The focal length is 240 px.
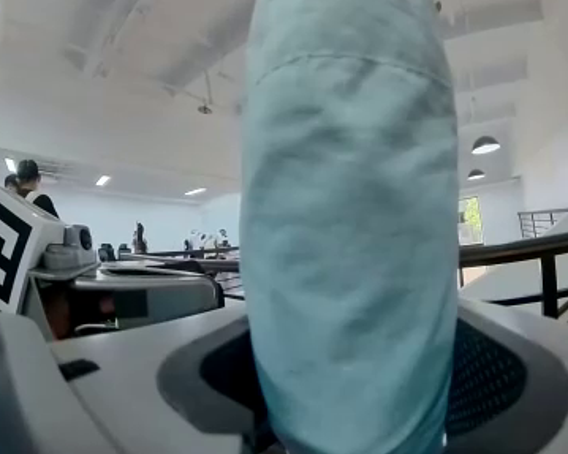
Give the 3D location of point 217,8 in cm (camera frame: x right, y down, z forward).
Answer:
(-100.4, -254.5, 229.0)

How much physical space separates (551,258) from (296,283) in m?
1.141

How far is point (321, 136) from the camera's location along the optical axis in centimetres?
6.7

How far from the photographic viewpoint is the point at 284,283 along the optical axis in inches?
3.01

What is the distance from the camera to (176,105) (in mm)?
4226

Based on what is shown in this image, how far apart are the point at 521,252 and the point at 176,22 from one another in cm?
398.4

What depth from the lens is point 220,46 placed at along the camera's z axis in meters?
2.953

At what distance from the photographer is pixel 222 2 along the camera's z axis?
220.2 centimetres

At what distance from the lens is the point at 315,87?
6.5 centimetres

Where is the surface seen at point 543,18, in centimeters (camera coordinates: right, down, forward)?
(332.9, -284.0, 119.4)

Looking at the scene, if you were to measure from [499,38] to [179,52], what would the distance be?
487.4 cm

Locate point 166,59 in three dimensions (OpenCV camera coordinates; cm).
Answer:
(-190.2, -235.4, 308.6)

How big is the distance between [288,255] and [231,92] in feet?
15.869

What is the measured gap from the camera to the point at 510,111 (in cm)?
342.3

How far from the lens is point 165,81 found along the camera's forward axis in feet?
11.779

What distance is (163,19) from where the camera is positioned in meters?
2.333

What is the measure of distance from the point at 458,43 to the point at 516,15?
1009 mm

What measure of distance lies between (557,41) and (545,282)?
3.699 metres
